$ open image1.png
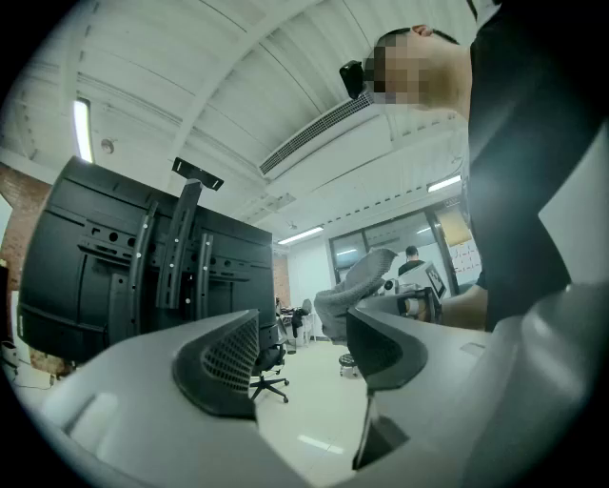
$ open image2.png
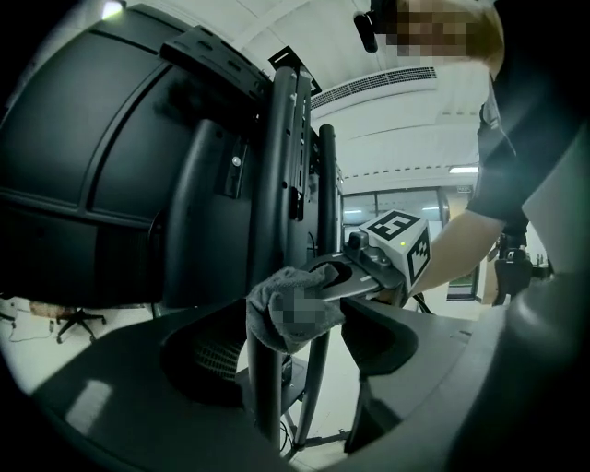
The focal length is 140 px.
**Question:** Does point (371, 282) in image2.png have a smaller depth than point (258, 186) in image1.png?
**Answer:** yes

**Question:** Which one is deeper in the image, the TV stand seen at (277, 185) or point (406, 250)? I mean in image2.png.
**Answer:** the TV stand seen at (277, 185)

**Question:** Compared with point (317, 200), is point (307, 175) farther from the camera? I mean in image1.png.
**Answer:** no

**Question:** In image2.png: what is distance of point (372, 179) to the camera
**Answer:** 3.14m

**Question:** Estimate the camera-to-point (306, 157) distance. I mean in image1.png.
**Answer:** 1.46m

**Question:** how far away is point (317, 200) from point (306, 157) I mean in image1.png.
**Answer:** 1.34m

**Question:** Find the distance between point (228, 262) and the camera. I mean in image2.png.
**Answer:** 0.22m

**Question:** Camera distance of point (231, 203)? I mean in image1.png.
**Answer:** 2.49m

